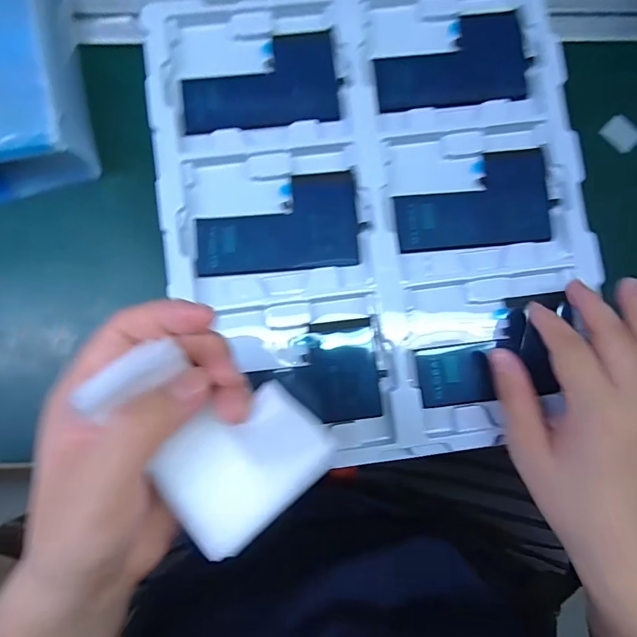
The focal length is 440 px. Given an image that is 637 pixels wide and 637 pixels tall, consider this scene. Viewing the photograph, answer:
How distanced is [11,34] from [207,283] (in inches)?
7.88

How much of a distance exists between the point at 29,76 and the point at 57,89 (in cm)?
1.6

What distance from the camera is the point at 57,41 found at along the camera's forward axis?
0.976ft

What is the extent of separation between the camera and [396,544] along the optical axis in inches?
12.21

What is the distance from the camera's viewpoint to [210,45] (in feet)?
0.99

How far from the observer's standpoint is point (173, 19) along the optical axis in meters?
0.30

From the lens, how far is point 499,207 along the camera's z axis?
0.984 ft

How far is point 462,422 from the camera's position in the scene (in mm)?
283

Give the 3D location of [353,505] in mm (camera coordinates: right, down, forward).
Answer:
(28, 152, 357)

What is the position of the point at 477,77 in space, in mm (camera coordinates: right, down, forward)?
(112, -170, 308)

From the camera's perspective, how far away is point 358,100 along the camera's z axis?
0.980 ft

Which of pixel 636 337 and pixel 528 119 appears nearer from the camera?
pixel 636 337

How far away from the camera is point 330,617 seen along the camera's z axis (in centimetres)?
22.8

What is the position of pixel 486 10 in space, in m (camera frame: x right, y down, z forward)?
(0.121, -0.221, 0.313)

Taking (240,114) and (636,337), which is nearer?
(636,337)

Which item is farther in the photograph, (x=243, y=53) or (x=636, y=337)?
(x=243, y=53)

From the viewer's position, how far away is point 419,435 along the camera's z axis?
0.28 m

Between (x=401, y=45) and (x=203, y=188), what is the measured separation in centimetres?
17.2

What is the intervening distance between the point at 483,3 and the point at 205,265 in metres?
0.27

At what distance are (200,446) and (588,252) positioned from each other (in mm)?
270

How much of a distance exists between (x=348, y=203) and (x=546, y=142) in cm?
14.4
